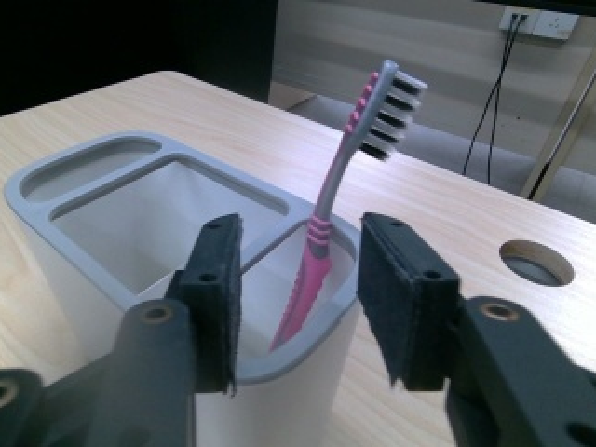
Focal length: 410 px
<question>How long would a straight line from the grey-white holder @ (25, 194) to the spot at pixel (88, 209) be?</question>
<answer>roughly 2.7cm</answer>
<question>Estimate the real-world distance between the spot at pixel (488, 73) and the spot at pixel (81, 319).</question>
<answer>roughly 137.9cm</answer>
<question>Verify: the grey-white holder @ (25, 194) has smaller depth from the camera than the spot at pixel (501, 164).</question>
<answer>yes</answer>
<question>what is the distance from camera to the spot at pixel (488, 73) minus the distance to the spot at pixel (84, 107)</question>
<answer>roughly 77.2cm</answer>
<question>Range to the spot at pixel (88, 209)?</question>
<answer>roughly 16.5cm</answer>
